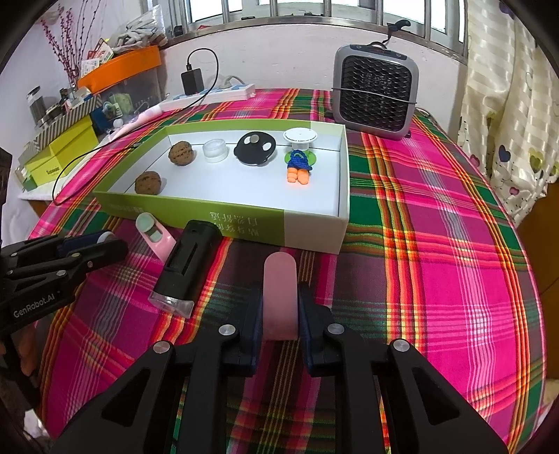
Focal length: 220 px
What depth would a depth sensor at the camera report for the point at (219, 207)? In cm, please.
13.1 centimeters.

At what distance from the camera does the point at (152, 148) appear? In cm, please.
Its depth is about 23.3 centimeters.

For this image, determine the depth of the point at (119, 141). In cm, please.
I'd say 33.8 centimeters.

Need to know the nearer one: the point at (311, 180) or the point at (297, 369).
Looks like the point at (297, 369).

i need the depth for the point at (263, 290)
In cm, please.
I'd estimate 10.9 centimeters.

